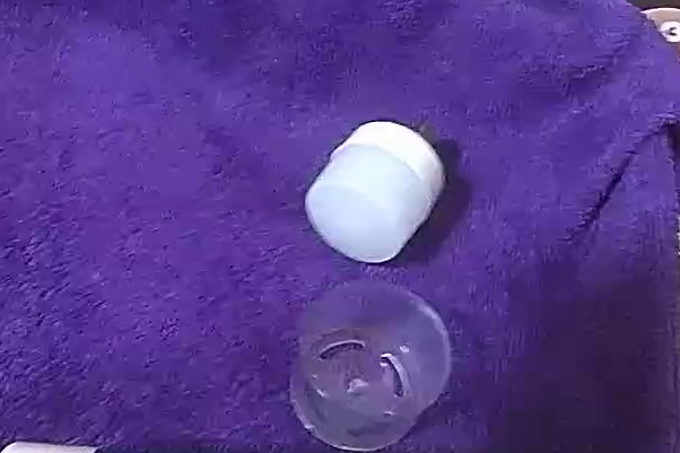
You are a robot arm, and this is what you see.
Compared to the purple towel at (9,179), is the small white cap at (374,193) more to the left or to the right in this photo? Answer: Right
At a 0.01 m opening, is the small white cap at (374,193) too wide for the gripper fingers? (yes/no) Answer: Yes
